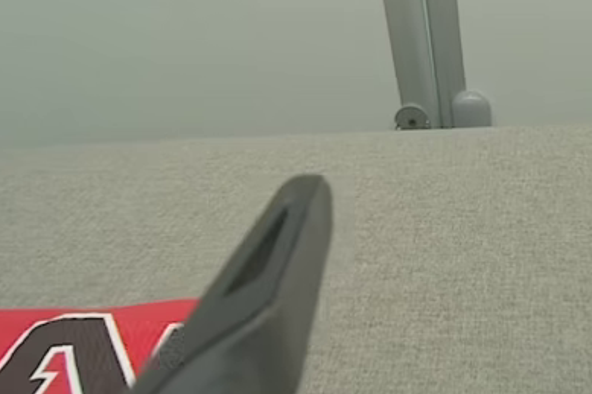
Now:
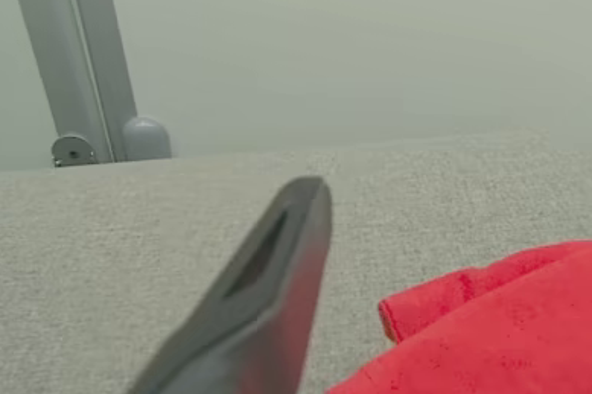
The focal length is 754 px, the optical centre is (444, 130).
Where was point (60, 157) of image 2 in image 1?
[401, 123]
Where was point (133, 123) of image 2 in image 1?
[461, 96]
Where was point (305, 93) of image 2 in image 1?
out of view
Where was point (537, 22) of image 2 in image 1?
out of view
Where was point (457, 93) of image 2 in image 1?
out of view
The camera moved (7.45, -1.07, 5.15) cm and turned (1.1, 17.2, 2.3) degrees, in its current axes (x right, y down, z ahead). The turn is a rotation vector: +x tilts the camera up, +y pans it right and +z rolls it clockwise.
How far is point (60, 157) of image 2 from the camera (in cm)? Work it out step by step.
In image 1: (401, 123)
Lens distortion: small
With the camera's turn undone = (401, 123) rotated by (-1.1, -17.2, -2.3) degrees = (163, 144)
Parallax in x = 163 - 60 = 103 px
Pixels from centre = 163 - 444 = -281 px
Depth = (focal length * move right - pixels from centre * move ahead) / parallax = (754 * 7.45 - (-281) * 5.15) / 103 = (5617.3 - (-1447.15)) / 103 = 7064.45 / 103 = 68.6 cm
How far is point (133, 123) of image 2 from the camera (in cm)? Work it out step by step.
In image 1: (461, 96)
Lens distortion: small
With the camera's turn undone = (461, 96) rotated by (-1.1, -17.2, -2.3) degrees = (228, 114)
Parallax in x = 228 - 133 = 95 px
Pixels from centre = 228 - 444 = -216 px
Depth = (focal length * move right - pixels from centre * move ahead) / parallax = (754 * 7.45 - (-216) * 5.15) / 95 = (5617.3 - (-1112.4)) / 95 = 6729.7 / 95 = 70.8 cm
